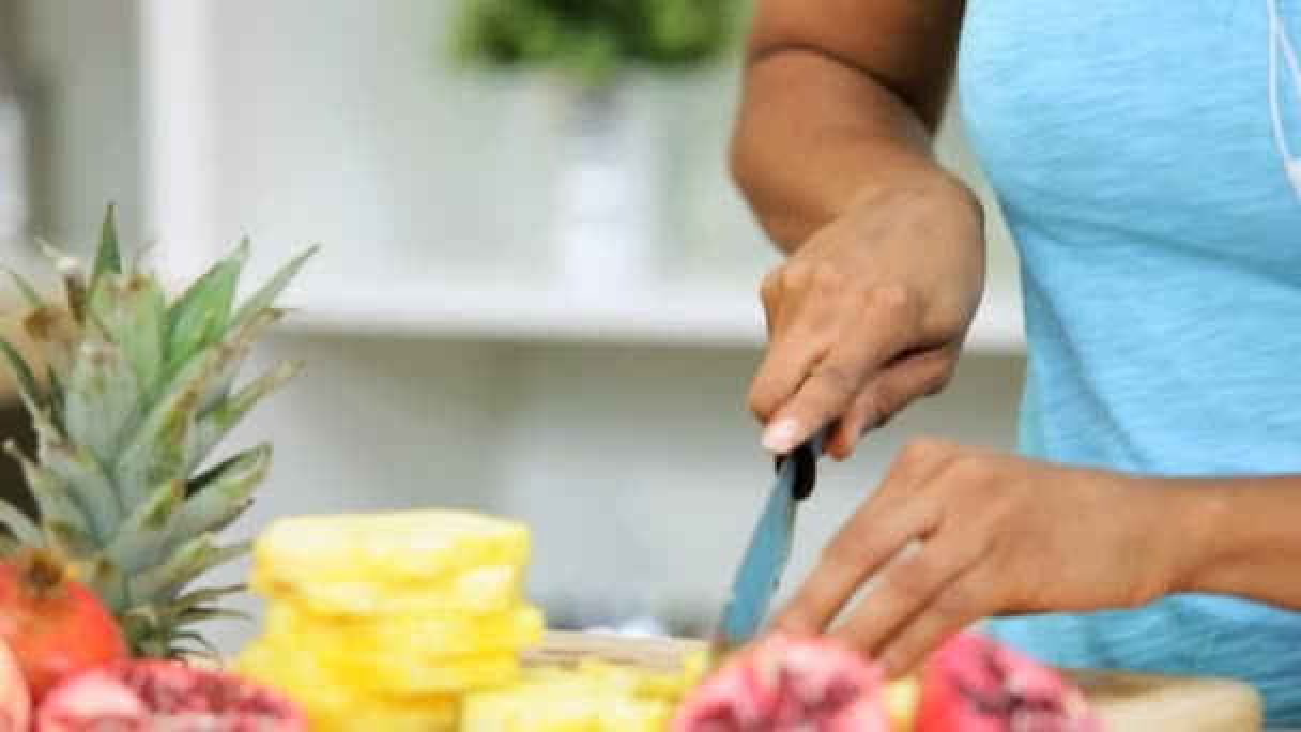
* **the sliced pineapple seen at x=405, y=634 len:** 0.11 m
* **camera depth of the knife:** 1.52 m
